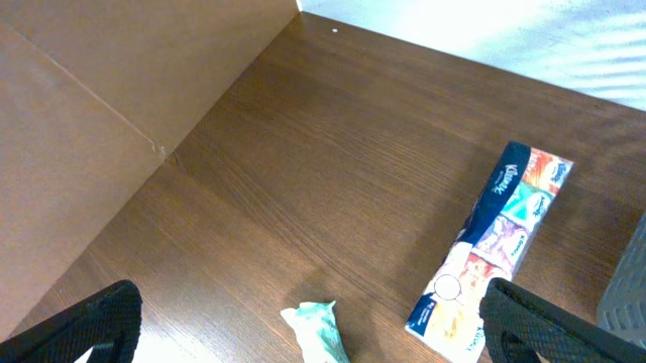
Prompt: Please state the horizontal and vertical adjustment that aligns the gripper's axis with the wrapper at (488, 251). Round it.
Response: Move 18 centimetres to the right and 15 centimetres down.

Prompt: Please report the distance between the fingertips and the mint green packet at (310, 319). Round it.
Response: Looks like 31 centimetres.

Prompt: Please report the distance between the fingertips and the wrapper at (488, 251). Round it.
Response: Looks like 32 centimetres.

